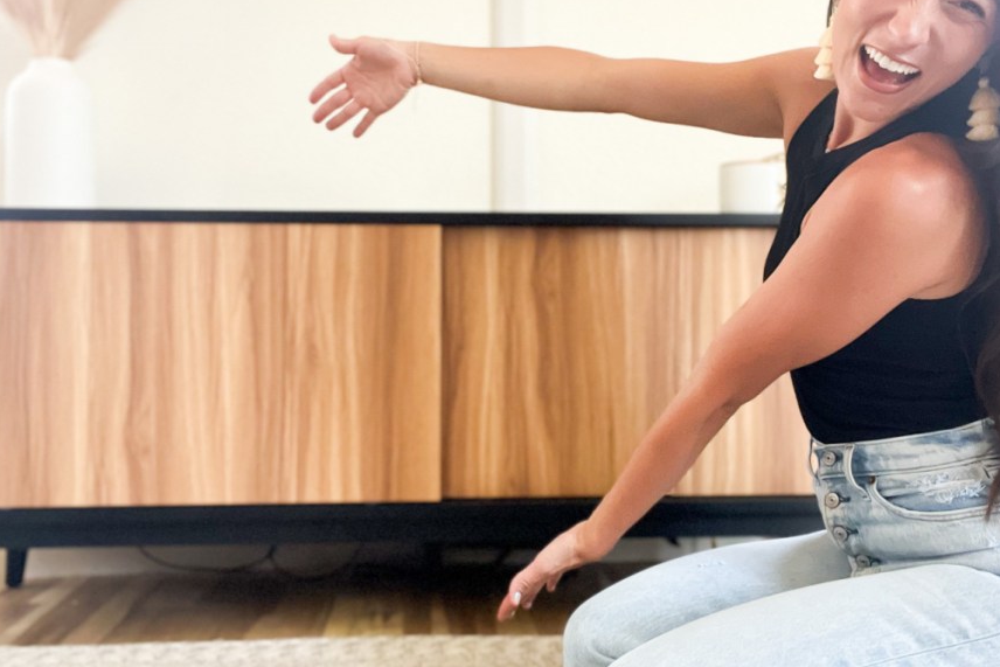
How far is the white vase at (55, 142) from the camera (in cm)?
182.3
